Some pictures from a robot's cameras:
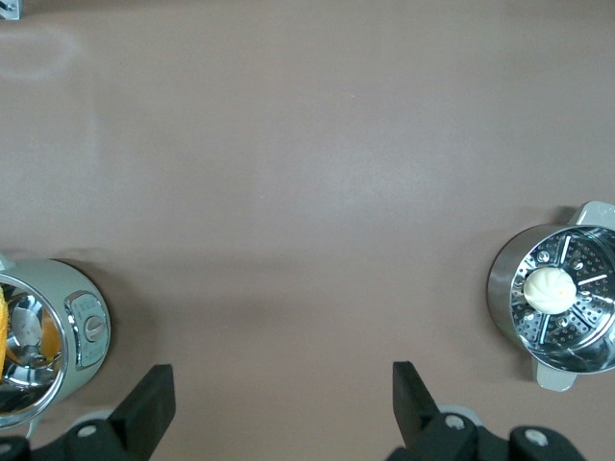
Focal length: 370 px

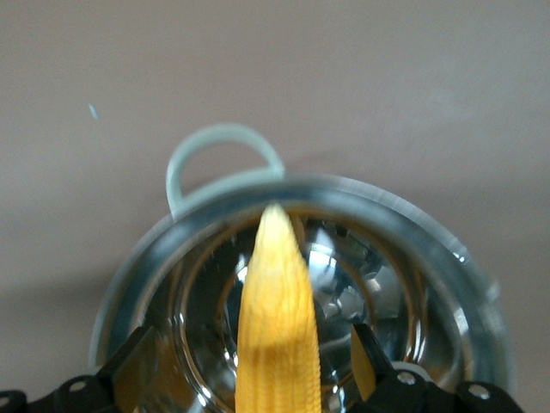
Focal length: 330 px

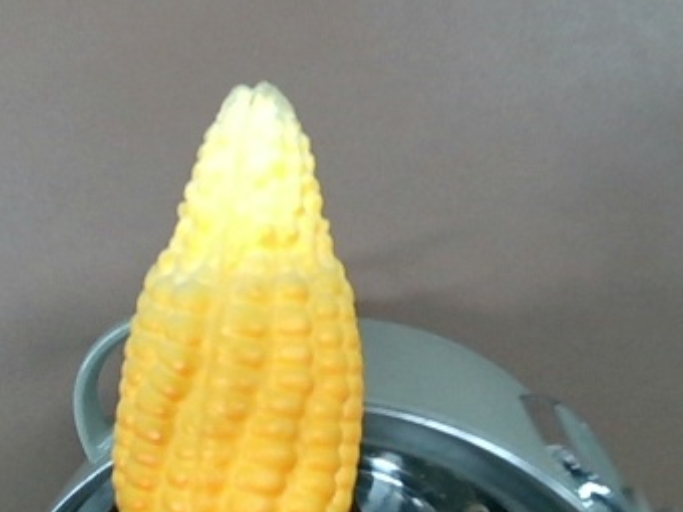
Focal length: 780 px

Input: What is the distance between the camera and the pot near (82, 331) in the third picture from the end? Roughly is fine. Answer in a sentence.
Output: The estimated depth of the pot near (82, 331) in the third picture from the end from the camera is 57 centimetres.
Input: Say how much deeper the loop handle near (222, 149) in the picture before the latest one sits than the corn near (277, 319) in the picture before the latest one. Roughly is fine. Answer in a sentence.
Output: Along the optical axis, the loop handle near (222, 149) in the picture before the latest one lies beyond the corn near (277, 319) in the picture before the latest one by 14 centimetres.
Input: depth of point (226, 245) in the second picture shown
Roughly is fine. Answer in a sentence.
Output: Seen from the camera, point (226, 245) in the second picture shown lies at a depth of 22 centimetres.
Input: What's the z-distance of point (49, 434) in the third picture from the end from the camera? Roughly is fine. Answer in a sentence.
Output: The distance between the lens and point (49, 434) in the third picture from the end is 69 centimetres.
